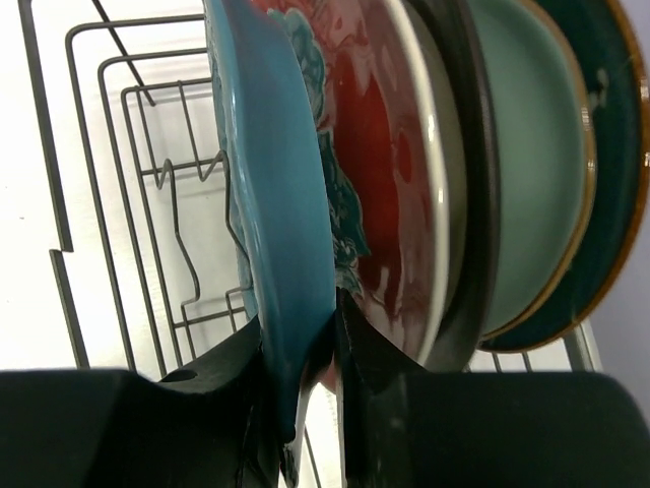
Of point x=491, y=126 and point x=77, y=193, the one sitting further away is point x=77, y=193.
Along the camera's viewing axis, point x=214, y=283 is 299 millimetres out.
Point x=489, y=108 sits 104 millimetres from the camera.
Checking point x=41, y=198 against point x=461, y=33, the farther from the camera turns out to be point x=41, y=198.
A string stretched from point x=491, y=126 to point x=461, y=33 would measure 27 millimetres.
